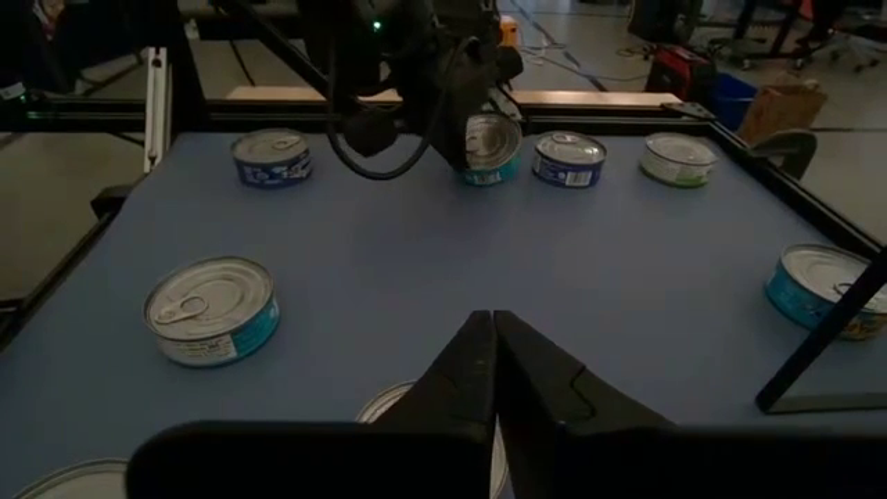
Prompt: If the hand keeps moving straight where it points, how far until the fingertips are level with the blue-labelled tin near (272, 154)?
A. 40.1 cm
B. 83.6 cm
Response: A

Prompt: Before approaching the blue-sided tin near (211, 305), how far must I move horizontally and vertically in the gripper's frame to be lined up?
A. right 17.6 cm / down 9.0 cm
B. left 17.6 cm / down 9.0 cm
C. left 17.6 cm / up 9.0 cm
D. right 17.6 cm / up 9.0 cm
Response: B

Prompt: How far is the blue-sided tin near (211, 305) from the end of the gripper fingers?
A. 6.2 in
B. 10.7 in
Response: B

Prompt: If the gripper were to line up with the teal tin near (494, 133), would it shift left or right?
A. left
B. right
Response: B

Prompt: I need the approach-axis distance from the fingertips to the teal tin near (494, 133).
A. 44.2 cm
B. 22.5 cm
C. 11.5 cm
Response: A

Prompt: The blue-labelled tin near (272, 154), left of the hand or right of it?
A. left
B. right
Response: A

